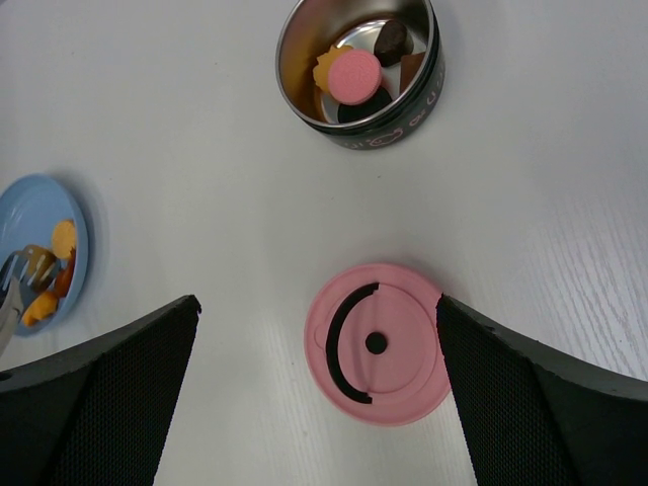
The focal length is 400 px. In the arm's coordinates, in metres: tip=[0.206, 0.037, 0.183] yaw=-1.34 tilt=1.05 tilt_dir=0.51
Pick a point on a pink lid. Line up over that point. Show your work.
Pink lid: at (375, 358)
Where the gripper would land: (407, 296)
Offset right in the image ≈ -0.026 m
Offset up in the image ≈ -0.047 m
Image right, in the arm's axes = (cos(yaw), sin(yaw)) = (cos(-1.34), sin(-1.34)) = (0.229, -0.973)
Image up, in the arm's axes = (-sin(yaw), cos(yaw)) = (0.973, 0.229)
Move = offset right × image right + offset up × image up = -0.026 × (0.229, -0.973) + (-0.047) × (0.973, 0.229) = (-0.052, 0.015) m
Goal = tip + move = (0.206, 0.037) + (-0.052, 0.015) = (0.154, 0.052) m
Length of the move = √((-0.052)² + 0.015²) = 0.054 m
Lined up before moving (within 0.02 m)? 0.054 ≥ 0.02, so no
